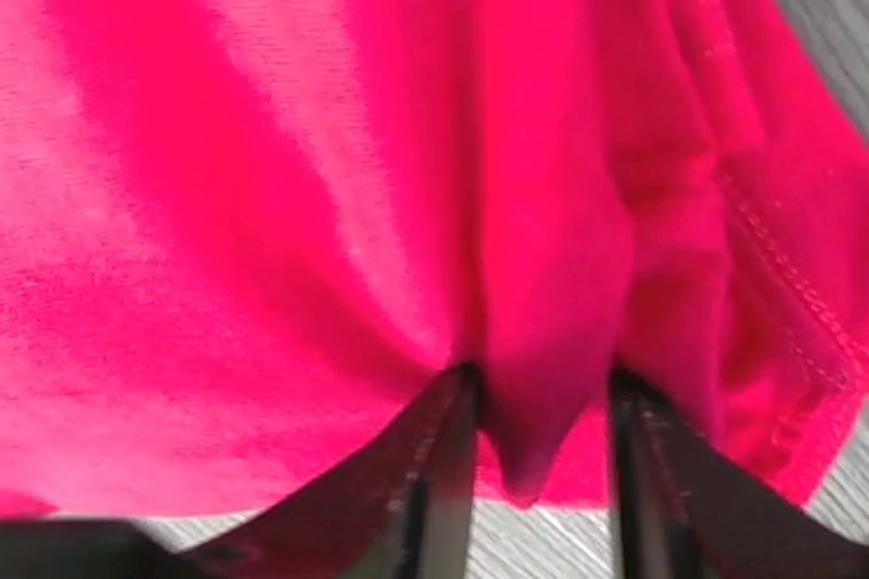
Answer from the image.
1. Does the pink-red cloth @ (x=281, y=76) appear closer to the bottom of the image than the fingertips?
no
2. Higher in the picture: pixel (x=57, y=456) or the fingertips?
the fingertips
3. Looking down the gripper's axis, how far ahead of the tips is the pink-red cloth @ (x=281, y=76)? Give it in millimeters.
approx. 17 mm
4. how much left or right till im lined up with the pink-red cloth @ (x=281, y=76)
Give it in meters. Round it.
left by 0.04 m
